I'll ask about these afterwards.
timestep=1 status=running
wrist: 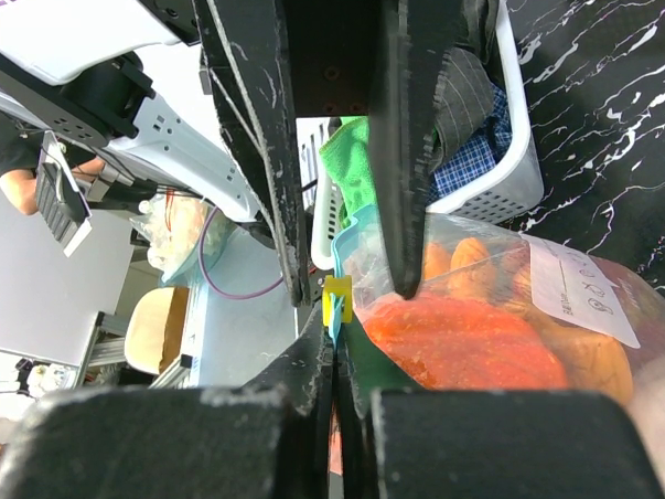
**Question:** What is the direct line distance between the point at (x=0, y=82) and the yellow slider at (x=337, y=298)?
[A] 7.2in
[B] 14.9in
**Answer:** B

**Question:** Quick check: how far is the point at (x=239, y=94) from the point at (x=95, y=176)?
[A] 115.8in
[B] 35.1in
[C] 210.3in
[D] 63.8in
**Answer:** B

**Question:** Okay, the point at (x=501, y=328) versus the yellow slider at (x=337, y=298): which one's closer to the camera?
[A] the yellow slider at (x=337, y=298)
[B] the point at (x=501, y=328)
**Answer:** A

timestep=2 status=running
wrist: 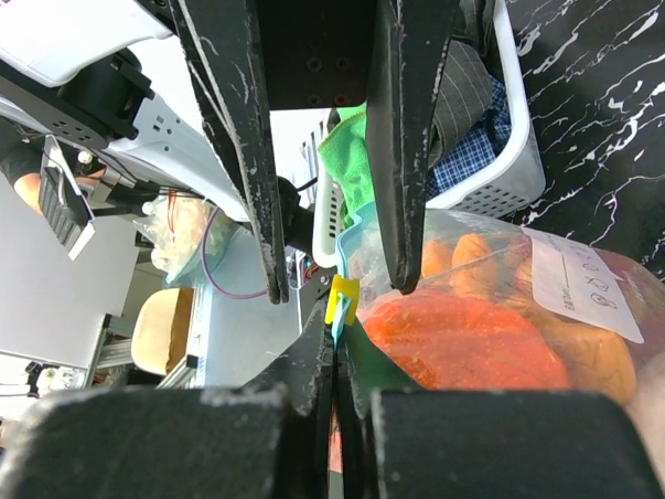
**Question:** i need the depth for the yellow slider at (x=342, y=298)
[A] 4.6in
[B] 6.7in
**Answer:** A

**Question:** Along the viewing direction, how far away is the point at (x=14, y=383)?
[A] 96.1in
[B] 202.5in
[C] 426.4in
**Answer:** A

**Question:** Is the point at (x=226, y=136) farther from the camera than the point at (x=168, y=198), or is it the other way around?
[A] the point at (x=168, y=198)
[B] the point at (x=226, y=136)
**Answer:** A

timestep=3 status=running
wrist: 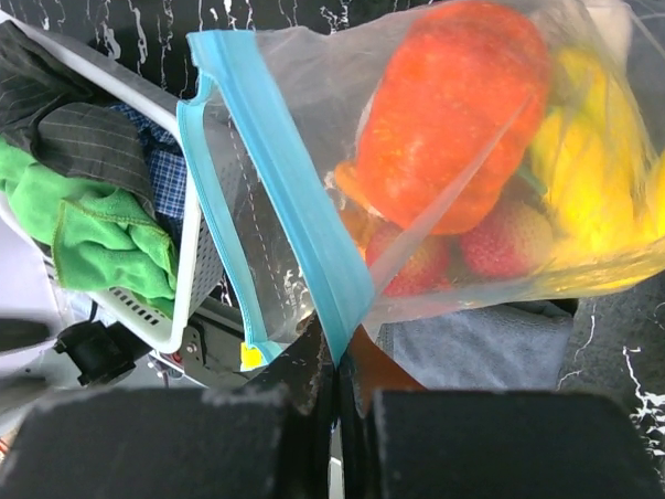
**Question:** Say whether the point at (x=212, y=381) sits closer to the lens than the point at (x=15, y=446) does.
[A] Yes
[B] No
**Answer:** B

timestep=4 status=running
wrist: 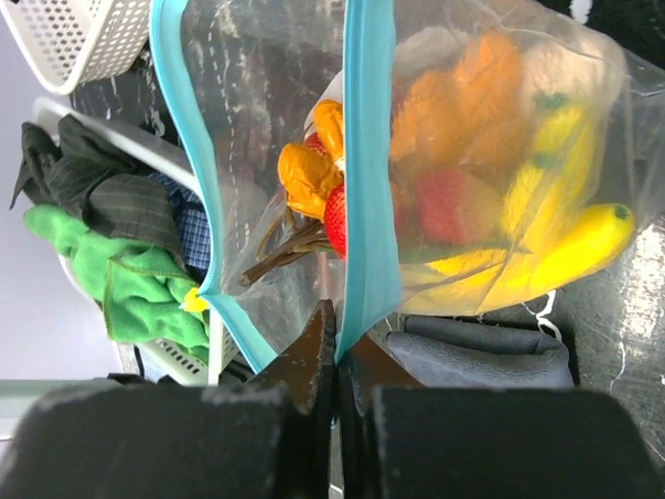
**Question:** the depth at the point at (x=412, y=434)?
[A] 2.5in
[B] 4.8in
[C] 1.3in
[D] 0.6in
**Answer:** C

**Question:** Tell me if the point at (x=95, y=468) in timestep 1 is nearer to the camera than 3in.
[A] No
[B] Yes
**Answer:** B

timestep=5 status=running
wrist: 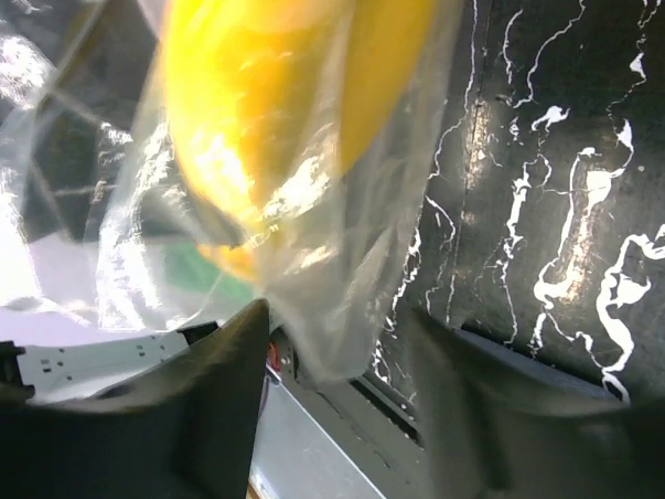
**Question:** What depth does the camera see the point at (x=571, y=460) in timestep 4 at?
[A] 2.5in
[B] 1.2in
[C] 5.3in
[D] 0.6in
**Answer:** B

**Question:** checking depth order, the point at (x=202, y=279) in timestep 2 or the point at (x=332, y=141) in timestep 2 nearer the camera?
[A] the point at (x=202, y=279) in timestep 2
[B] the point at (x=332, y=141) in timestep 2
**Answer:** B

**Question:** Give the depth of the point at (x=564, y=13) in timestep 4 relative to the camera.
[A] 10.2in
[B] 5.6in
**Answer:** A

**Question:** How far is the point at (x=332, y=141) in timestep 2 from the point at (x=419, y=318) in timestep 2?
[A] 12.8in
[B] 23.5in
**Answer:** A

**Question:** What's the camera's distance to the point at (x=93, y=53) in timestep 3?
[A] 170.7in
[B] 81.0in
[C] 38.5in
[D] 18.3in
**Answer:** D

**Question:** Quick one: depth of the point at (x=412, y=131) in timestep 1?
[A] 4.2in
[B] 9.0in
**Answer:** A

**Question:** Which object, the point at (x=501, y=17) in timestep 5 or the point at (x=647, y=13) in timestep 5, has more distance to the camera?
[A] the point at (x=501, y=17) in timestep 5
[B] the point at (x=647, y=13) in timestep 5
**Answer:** A

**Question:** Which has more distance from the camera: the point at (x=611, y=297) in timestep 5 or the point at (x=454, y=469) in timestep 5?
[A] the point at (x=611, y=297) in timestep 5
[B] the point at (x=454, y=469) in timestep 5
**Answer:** A

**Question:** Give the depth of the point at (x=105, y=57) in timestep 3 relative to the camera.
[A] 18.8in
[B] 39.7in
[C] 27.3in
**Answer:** A

